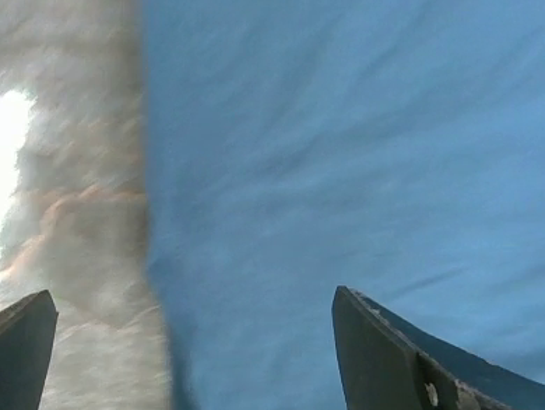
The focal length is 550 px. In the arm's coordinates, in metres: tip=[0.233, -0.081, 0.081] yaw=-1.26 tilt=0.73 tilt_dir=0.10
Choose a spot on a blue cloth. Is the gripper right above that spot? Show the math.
Blue cloth: pixel (393, 81)
Going straight down, the gripper lands at: (159, 251)
Offset right in the image ≈ 0.100 m
Offset up in the image ≈ 0.069 m
Image right, in the arm's axes = (cos(yaw), sin(yaw)) = (cos(-1.26), sin(-1.26)) = (0.306, -0.952)
Image up, in the arm's axes = (-sin(yaw), cos(yaw)) = (0.952, 0.306)
Move = offset right × image right + offset up × image up = 0.100 × (0.306, -0.952) + 0.069 × (0.952, 0.306) = (0.096, -0.074) m
Goal = tip + move = (0.233, -0.081) + (0.096, -0.074) = (0.329, -0.155) m
Length of the move = √(0.096² + (-0.074)²) = 0.121 m
Lined up (within 0.02 m)? 0.121 ≥ 0.02, so no
